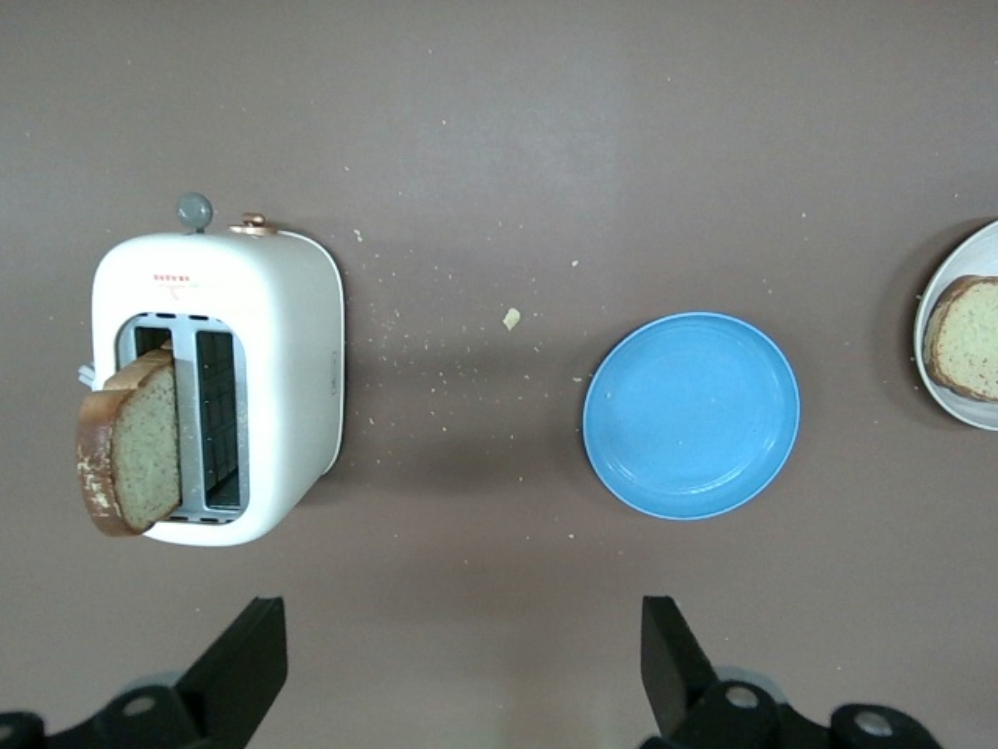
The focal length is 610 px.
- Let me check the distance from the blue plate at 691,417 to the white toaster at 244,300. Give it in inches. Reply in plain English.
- Going straight from the blue plate at 691,417 to the white toaster at 244,300 covers 15.6 in.
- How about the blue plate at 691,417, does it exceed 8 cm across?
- Yes
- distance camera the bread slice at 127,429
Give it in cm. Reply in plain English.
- In camera coordinates, the bread slice at 127,429 has a depth of 36.2 cm.
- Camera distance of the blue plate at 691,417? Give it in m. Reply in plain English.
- The blue plate at 691,417 has a depth from the camera of 0.568 m.
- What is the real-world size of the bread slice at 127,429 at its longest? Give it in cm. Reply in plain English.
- The length of the bread slice at 127,429 is about 10.4 cm.
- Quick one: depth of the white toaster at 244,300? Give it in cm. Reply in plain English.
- The camera sees the white toaster at 244,300 at a depth of 39.3 cm.
